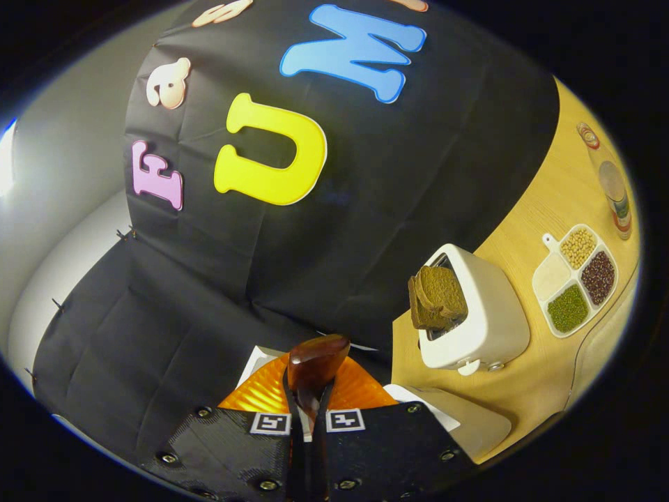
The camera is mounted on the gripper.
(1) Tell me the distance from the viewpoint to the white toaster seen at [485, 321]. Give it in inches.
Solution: 8.8 in.
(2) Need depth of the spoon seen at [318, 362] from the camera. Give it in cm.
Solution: 8.8 cm.
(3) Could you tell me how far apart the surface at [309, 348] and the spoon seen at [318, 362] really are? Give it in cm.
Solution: 0.8 cm.
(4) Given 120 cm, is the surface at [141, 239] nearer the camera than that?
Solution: Yes.
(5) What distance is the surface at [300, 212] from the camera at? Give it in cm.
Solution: 56.8 cm.
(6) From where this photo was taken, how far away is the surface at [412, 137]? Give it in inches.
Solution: 16.2 in.
